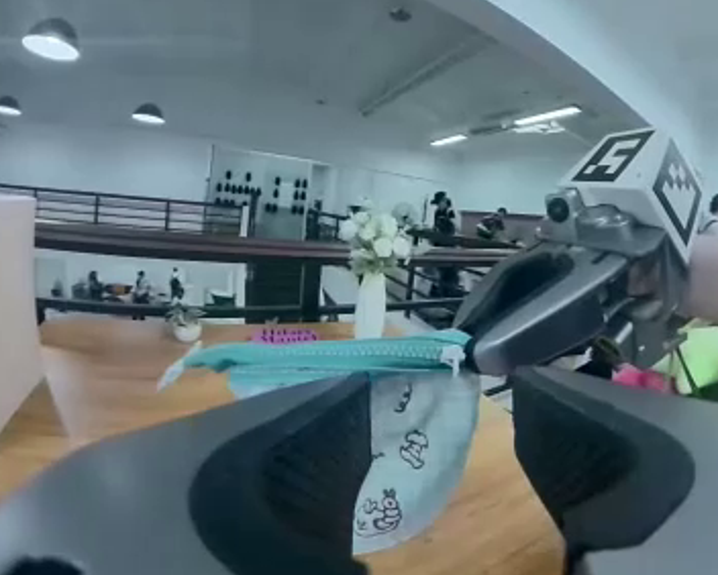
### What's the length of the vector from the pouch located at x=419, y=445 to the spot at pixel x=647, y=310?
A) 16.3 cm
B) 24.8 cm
A

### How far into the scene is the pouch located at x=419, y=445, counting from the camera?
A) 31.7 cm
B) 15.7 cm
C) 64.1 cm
B

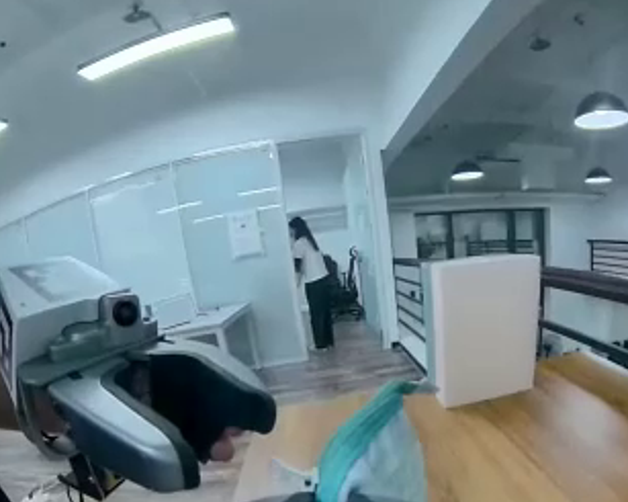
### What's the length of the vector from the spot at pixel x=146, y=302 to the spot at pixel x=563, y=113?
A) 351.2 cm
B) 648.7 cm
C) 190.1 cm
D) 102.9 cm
B

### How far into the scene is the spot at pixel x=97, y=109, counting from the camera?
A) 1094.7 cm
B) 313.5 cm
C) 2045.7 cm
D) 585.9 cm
B

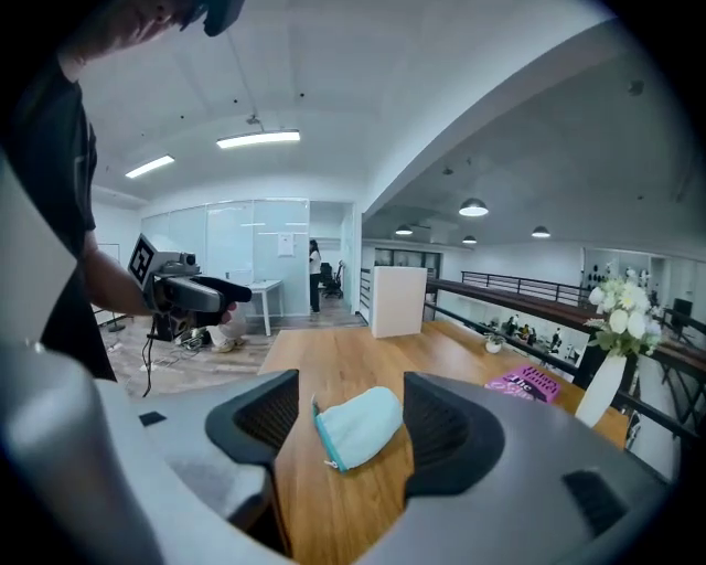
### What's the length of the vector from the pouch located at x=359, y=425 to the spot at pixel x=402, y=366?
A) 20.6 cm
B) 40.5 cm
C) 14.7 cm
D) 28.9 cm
D

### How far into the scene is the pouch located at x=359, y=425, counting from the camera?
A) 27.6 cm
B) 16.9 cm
A

